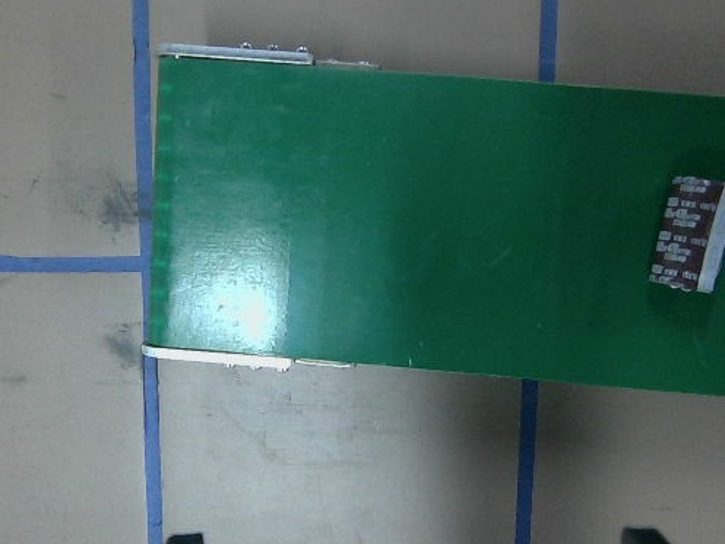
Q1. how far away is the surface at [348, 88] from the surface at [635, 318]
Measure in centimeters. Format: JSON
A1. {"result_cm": 19}

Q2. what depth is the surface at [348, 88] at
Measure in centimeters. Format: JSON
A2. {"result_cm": 34}

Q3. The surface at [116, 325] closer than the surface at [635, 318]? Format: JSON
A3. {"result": false}

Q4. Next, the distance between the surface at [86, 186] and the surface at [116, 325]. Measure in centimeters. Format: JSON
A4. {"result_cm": 9}

